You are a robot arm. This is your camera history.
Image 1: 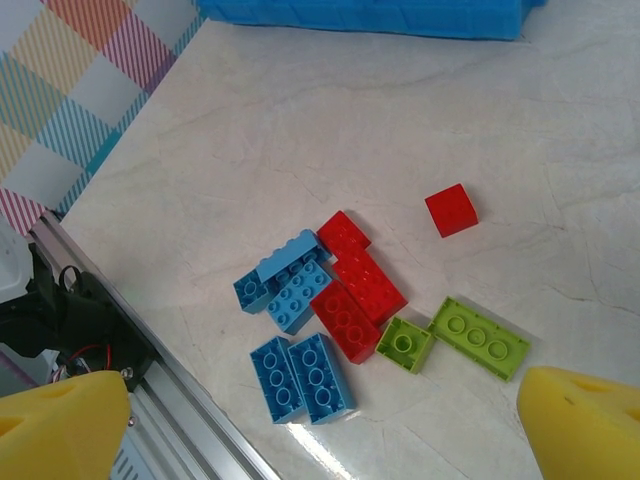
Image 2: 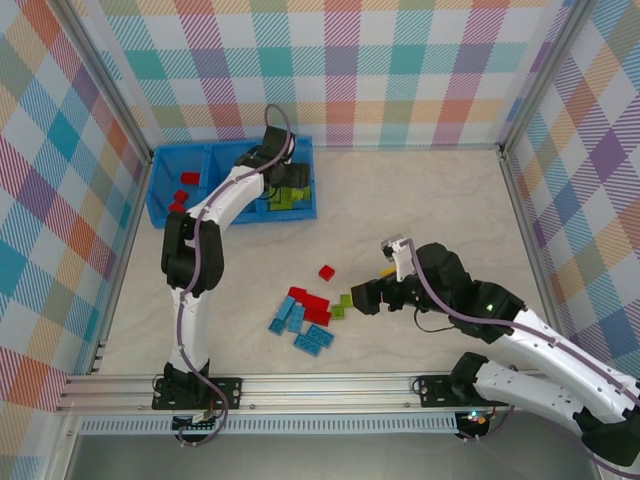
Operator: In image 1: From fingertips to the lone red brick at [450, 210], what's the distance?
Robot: 25.3cm
